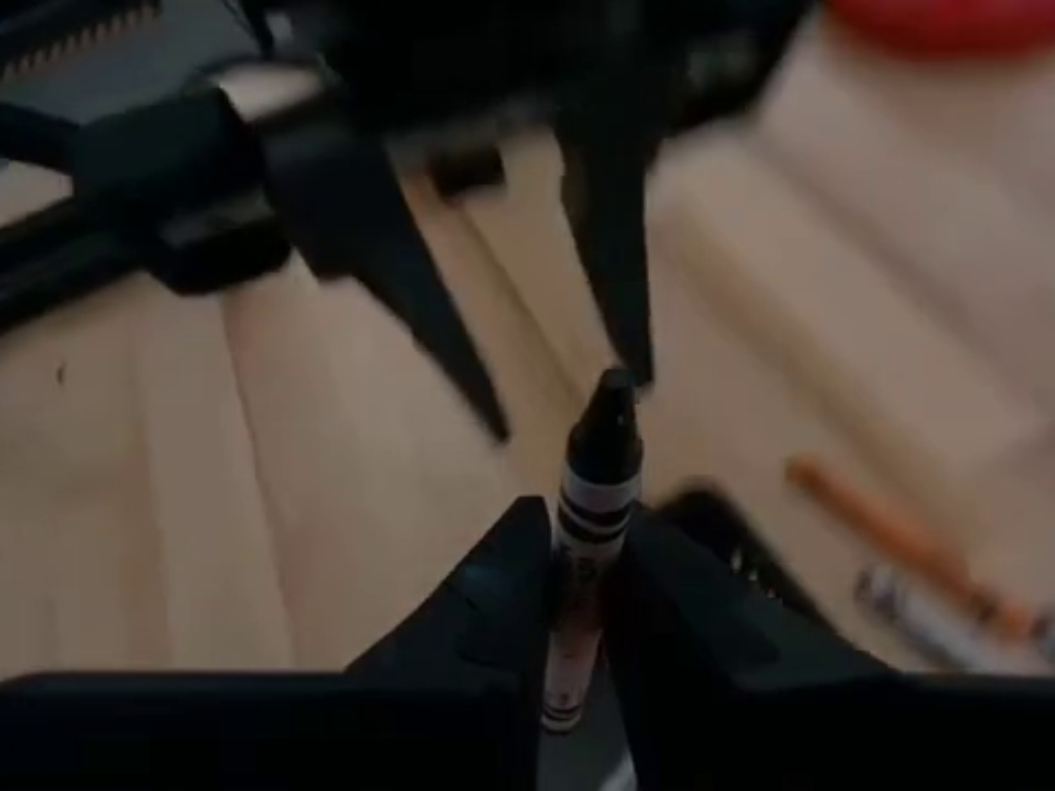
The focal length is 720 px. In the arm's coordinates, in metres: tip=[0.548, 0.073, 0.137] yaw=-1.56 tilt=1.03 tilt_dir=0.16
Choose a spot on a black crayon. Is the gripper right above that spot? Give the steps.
Black crayon: at (594, 510)
Where the gripper would land: (652, 729)
Gap right in the image ≈ 0.005 m (measured in the arm's xy plane; from this camera angle, the point appears left of the landing spot)
Gap up in the image ≈ -0.012 m (measured in the arm's xy plane; from this camera angle, the point appears above the landing spot)
Image right, in the arm's axes = (cos(yaw), sin(yaw)) = (cos(-1.56), sin(-1.56)) = (0.011, -1.000)
Image up, in the arm's axes = (-sin(yaw), cos(yaw)) = (1.000, 0.011)
Move = gap right × image right + gap up × image up = 0.005 × (0.011, -1.000) + (-0.012) × (1.000, 0.011) = (-0.012, -0.005) m
Target = tip + move = (0.548, 0.073) + (-0.012, -0.005) = (0.536, 0.068) m
Distance to move = √((-0.012)² + (-0.005)²) = 0.013 m
Lined up (within 0.02 m)? 0.013 < 0.02, so yes
